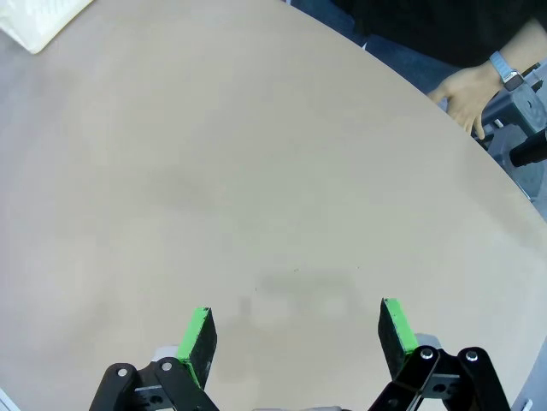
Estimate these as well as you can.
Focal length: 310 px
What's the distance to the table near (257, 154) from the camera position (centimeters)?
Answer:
27.4
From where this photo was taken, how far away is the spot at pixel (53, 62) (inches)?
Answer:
10.8
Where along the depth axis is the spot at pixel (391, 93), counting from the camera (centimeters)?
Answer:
30.1
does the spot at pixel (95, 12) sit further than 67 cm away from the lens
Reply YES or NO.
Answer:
NO
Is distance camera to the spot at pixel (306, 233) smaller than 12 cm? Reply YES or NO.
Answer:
NO
